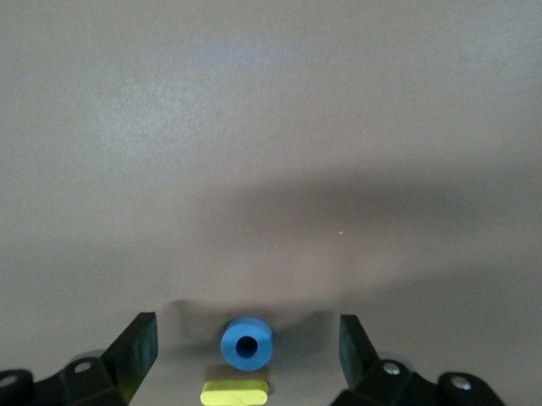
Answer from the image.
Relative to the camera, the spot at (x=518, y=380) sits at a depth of 15.8 cm.
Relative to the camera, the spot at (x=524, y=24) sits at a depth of 13.7 cm.
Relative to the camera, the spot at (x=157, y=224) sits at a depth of 15.8 cm.
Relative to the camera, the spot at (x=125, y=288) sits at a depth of 16.4 cm.
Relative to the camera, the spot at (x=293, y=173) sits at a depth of 15.1 cm.
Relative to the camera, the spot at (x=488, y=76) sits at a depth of 14.0 cm.
